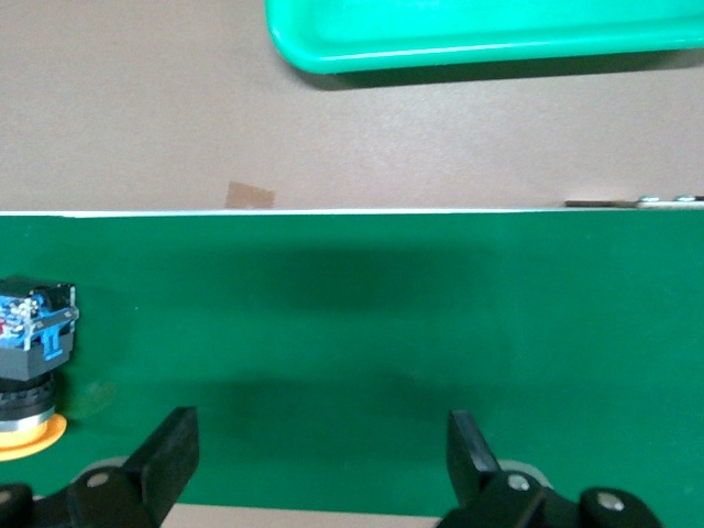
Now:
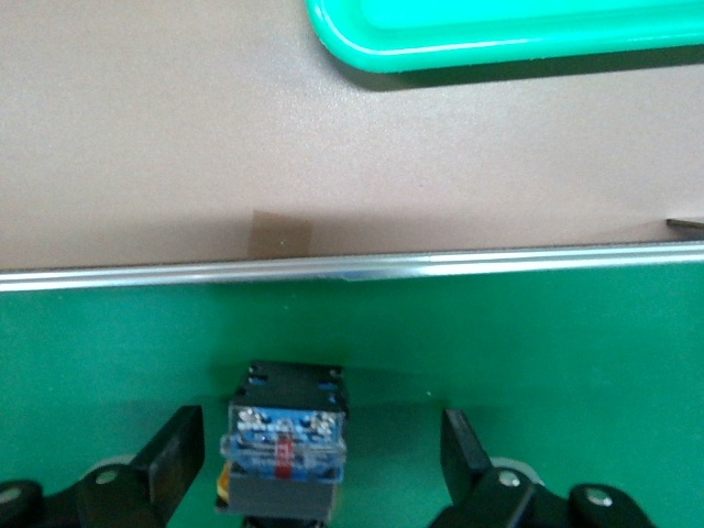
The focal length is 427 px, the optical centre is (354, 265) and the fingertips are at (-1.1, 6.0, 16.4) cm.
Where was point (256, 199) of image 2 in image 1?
[232, 172]
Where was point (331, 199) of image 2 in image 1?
[290, 175]
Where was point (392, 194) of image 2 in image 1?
[338, 172]
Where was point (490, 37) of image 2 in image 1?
[406, 48]
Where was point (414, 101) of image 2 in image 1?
[355, 98]
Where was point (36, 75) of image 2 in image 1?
[75, 73]
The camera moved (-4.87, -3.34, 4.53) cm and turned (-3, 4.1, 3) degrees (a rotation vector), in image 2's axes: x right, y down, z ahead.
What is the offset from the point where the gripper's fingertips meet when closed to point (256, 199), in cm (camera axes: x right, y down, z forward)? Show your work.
In image 1: (232, 172)
Lens distortion: small
With the camera's turn undone = (232, 172) rotated by (3, -4.1, -3) degrees = (191, 153)
Shift in x = 191 - 256 = -65 px
Pixels from centre = 191 - 354 = -163 px
Depth = (focal length × move right - pixels from centre × move ahead) / shift = (427 × (-4.87) - (-163) × 4.53) / (-65) = (-2079.49 - (-738.39)) / (-65) = -1341.1 / (-65) = 20.6 cm
Right of the camera = (x - centre x) × depth / focal length = (256 - 354) × 20.6 / 427 = -4.7 cm
Down from the camera = (y - centre y) × depth / focal length = (199 - 265) × 20.6 / 427 = -3.2 cm
Offset = (right, down, depth) - fingertips = (-4.7, -3.2, 20.6) - (-1.1, 6.0, 16.4) = (-3.6, -9.2, 4.2) cm
Between the fingers? no
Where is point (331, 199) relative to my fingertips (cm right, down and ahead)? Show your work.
In image 1: (290, 175)
Lens distortion: small
With the camera's turn undone = (290, 175) rotated by (3, -4.1, -3) degrees = (252, 154)
Shift in x = 252 - 331 = -79 px
Pixels from centre = 252 - 354 = -102 px
Depth = (focal length × move right - pixels from centre × move ahead) / shift = (427 × (-4.87) - (-102) × 4.53) / (-79) = (-2079.49 - (-462.06)) / (-79) = -1617.43 / (-79) = 20.5 cm
Right of the camera = (x - centre x) × depth / focal length = (331 - 354) × 20.5 / 427 = -1.1 cm
Down from the camera = (y - centre y) × depth / focal length = (199 - 265) × 20.5 / 427 = -3.2 cm
Offset = (right, down, depth) - fingertips = (-1.1, -3.2, 20.5) - (-1.1, 6.0, 16.4) = (0.0, -9.2, 4.1) cm
Between the fingers? no
